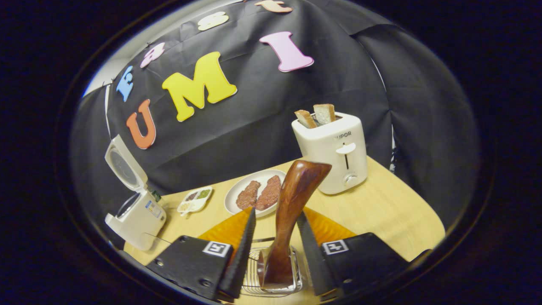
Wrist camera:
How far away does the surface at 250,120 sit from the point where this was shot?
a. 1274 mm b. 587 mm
b
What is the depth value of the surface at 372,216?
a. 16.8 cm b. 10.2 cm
a
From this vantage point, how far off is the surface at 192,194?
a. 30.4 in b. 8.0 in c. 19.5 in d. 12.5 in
c
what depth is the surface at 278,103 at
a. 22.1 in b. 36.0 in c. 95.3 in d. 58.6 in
a
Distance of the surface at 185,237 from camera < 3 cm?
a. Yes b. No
b
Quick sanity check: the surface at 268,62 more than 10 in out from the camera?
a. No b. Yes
b
